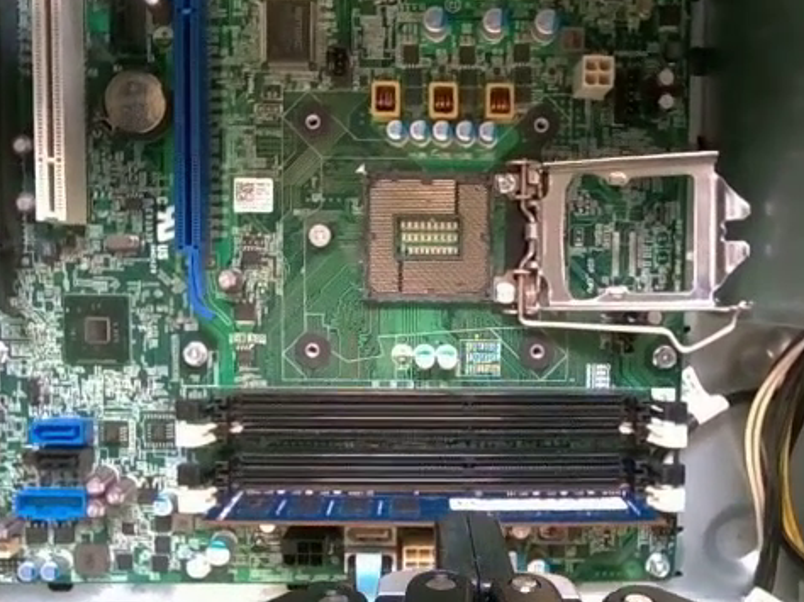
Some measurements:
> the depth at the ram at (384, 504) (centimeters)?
20.7 cm
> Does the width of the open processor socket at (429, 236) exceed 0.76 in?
yes
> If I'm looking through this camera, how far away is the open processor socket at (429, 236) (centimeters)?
22.1 cm
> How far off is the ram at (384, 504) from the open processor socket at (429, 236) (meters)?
0.087 m
